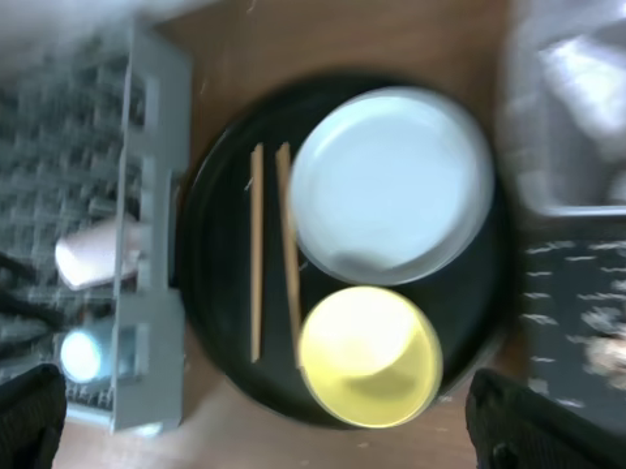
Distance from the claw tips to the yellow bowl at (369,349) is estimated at 34 centimetres.
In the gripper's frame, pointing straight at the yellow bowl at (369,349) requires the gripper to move down.
